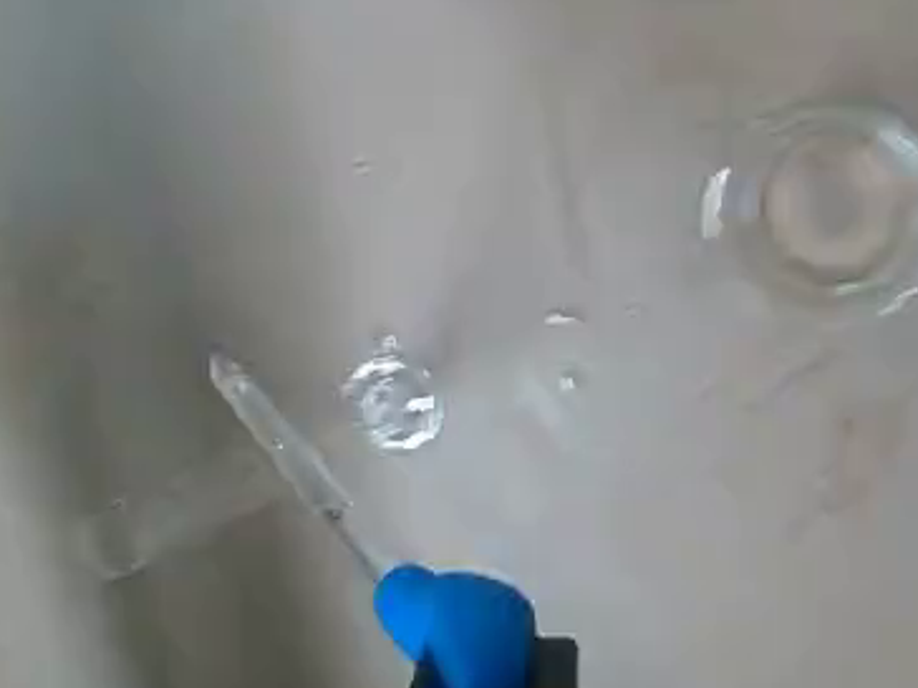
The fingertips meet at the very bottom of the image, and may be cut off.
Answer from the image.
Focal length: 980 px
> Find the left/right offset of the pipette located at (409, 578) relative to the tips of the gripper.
left 1.4 cm
